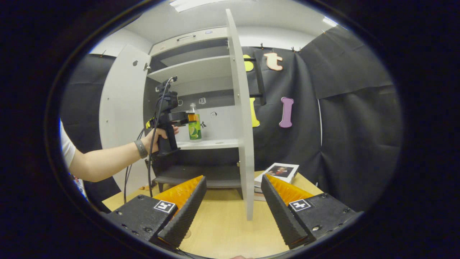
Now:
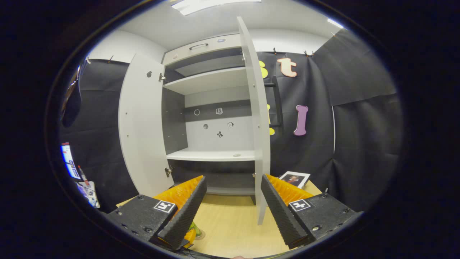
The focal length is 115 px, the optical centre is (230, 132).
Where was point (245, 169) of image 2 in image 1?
[230, 160]
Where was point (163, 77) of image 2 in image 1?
[148, 67]
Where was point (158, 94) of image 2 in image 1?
[141, 83]
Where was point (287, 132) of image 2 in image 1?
[272, 124]
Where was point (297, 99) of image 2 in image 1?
[282, 92]
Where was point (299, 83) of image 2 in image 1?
[285, 77]
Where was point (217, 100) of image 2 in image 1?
[201, 90]
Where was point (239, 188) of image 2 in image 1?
[224, 180]
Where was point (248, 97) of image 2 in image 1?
[232, 86]
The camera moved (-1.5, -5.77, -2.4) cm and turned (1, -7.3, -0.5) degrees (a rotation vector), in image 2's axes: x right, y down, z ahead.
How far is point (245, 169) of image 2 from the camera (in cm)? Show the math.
In image 1: (230, 160)
Lens distortion: too large to triangulate
Depth ≈ 75.0 cm
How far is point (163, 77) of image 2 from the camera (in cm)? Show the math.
In image 1: (148, 67)
Lens distortion: too large to triangulate
Depth ≈ 48.5 cm
